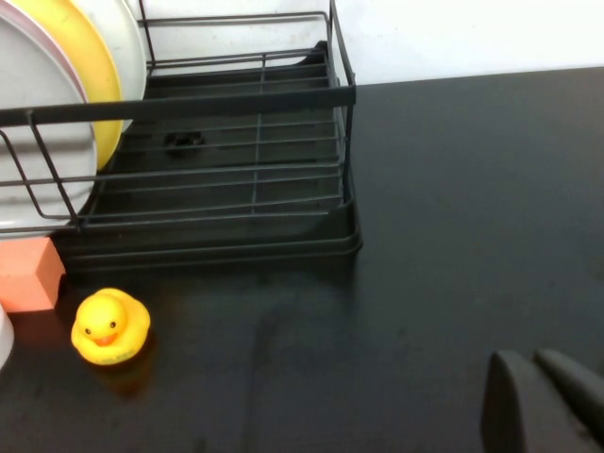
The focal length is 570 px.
<question>Give the 3D distance separating the spot at x=225, y=217 and the spot at x=251, y=317.</question>
<answer>3.7 in</answer>
<question>Is the spot at x=251, y=317 out past 9.1 in from the camera?</question>
<answer>yep</answer>
<question>Is the spot at x=225, y=217 less than 38 in from the camera?</question>
<answer>yep</answer>
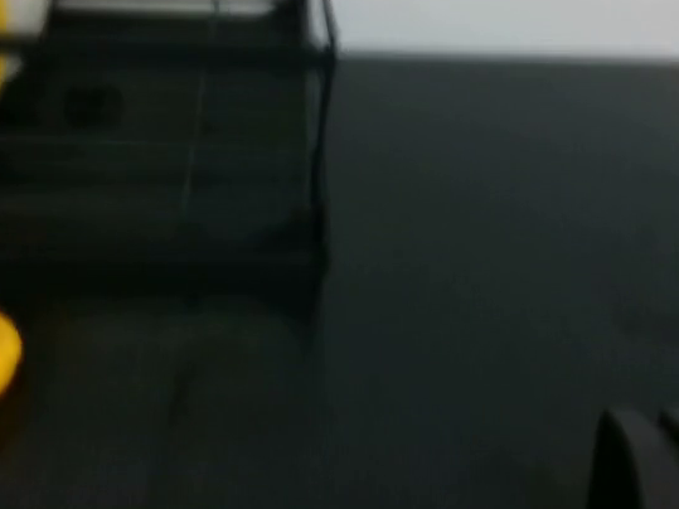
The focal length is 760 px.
<question>Give the 3D distance separating the spot at x=59, y=367 and the spot at x=412, y=366.</question>
<answer>6.8 in</answer>
<question>Is the spot at x=418, y=479 out past 7 in from the camera?</question>
<answer>yep</answer>
<question>Is the spot at x=59, y=367 less than 30 in from the camera?</question>
<answer>yep</answer>
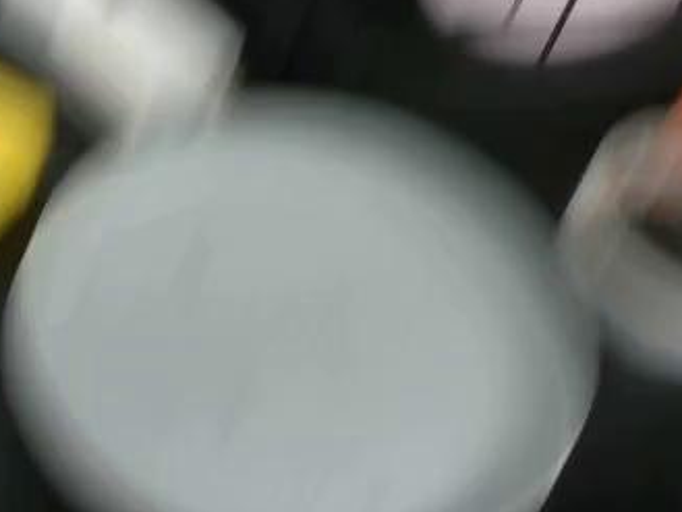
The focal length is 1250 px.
<question>Give the 3D distance separating the spot at x=674, y=504 and the spot at x=504, y=467.</question>
<answer>2.3 in</answer>
<question>Is the spot at x=168, y=276 out past 36 in from the camera?</question>
<answer>nope</answer>
<question>Is the spot at x=674, y=504 less than 40 in from the camera?</question>
<answer>yep</answer>
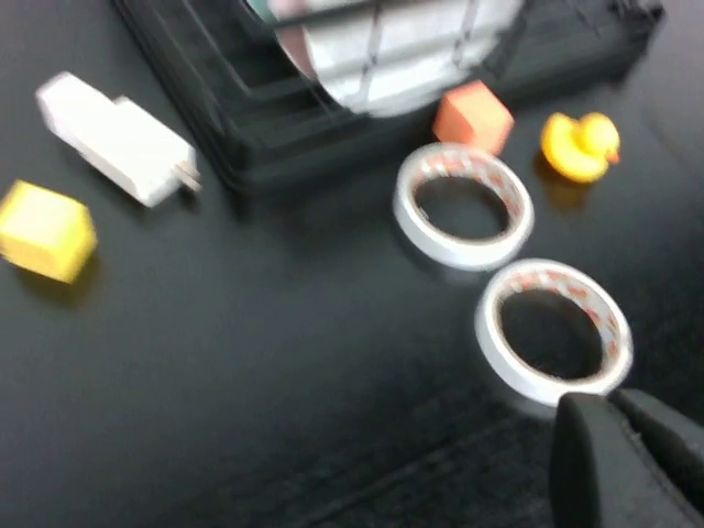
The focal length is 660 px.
<question>Give the 3D distance separating the spot at x=130, y=128 and the spot at x=663, y=15.</question>
<answer>19.0 in</answer>
<question>Is the spot at x=150, y=279 out past 8.1 in from the camera?</question>
<answer>yep</answer>
<question>Is the spot at x=636, y=322 less than 10 in from the camera?</question>
<answer>nope</answer>
